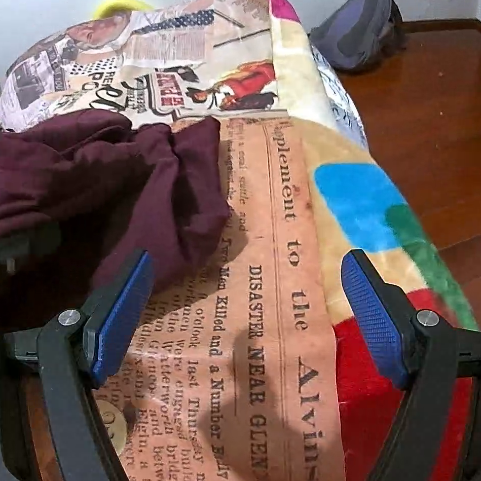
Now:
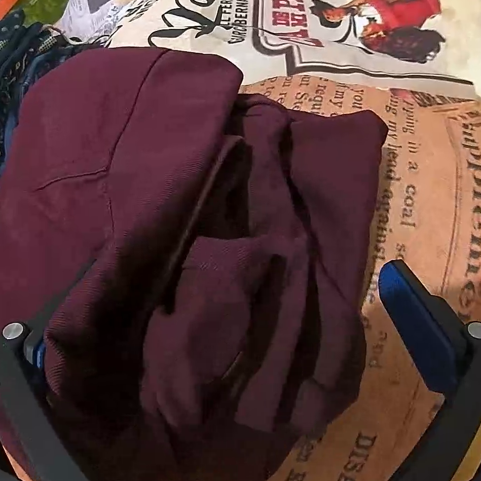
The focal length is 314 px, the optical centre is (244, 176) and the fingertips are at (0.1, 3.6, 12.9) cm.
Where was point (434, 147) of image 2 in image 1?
[253, 137]
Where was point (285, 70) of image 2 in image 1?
[171, 120]
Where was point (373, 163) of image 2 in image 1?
[217, 141]
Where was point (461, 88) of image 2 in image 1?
[278, 114]
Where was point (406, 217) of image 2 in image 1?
[241, 165]
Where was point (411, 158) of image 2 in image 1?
[240, 142]
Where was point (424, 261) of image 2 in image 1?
[255, 181]
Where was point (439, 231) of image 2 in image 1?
[261, 167]
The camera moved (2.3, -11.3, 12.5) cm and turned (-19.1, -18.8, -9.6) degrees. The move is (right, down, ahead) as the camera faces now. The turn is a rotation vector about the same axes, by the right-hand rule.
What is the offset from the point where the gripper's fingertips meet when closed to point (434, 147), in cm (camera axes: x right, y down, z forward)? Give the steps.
In image 1: (253, 137)
Lens distortion: significant, but it mostly cancels in the depth
Without the rotation = (253, 137) rotated by (19.1, 18.8, 9.6) degrees = (387, 26)
Disparity in y = 26 - 147 = -121 px
Pixels from centre = 26 - 176 = -150 px
Depth = (focal length × move down - pixels from centre × move ahead) / disparity = (314 × (-11.3) - (-150) × 12.5) / (-121) = (-3548.2 - (-1875)) / (-121) = -1673.2 / (-121) = 13.8 cm
Right of the camera ≈ 9.7 cm
Down from the camera ≈ -1.5 cm
From the fingertips = (right, down, depth) - fingertips = (9.7, -1.5, 13.8) - (0.1, 3.6, 12.9) = (9.6, -5.1, 0.9) cm
Between the fingers? no
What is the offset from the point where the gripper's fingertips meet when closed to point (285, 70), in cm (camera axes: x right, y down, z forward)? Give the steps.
In image 1: (171, 120)
Lens distortion: small
Without the rotation = (171, 120) rotated by (19.1, 18.8, 9.6) degrees = (294, -2)
Disparity in y = -2 - 70 = -72 px
Pixels from centre = -2 - 176 = -178 px
Depth = (focal length × move down - pixels from centre × move ahead) / disparity = (314 × (-11.3) - (-178) × 12.5) / (-72) = (-3548.2 - (-2225)) / (-72) = -1323.2 / (-72) = 18.4 cm
Right of the camera ≈ 2.6 cm
Down from the camera ≈ -6.5 cm
From the fingertips = (right, down, depth) - fingertips = (2.6, -6.5, 18.4) - (0.1, 3.6, 12.9) = (2.5, -10.1, 5.5) cm
Between the fingers? no
